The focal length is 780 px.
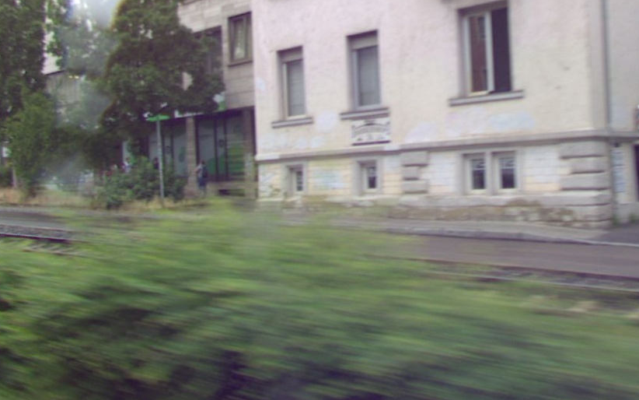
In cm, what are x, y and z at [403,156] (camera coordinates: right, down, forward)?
(232, -117, 2117)

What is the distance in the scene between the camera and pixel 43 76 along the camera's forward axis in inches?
1561

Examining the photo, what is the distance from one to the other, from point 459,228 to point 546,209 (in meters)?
2.45

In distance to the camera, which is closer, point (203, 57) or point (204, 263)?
point (204, 263)

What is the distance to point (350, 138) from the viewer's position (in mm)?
22770

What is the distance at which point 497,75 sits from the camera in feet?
78.6

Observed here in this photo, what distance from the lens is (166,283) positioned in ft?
39.9

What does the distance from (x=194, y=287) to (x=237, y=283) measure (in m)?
0.85

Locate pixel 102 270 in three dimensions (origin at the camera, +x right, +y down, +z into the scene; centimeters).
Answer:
(-363, 114, 1355)

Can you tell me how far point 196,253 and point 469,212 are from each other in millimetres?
7452

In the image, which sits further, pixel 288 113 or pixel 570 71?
pixel 288 113

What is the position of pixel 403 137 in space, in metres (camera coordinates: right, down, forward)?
(2.36, -1.68, 21.37)

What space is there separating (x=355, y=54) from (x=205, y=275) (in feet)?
37.1

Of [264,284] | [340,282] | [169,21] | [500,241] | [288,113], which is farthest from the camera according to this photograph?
[169,21]

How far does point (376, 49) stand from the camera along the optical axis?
22.2m

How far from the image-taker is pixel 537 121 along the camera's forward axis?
59.8ft

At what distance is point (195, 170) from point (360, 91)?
1383cm

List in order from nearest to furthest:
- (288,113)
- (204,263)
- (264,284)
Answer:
(264,284) → (204,263) → (288,113)

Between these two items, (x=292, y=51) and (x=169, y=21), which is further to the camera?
(x=169, y=21)

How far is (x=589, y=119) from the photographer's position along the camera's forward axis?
1728cm

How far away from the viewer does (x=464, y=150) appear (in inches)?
776

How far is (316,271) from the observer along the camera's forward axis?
476 inches

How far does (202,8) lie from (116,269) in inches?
867
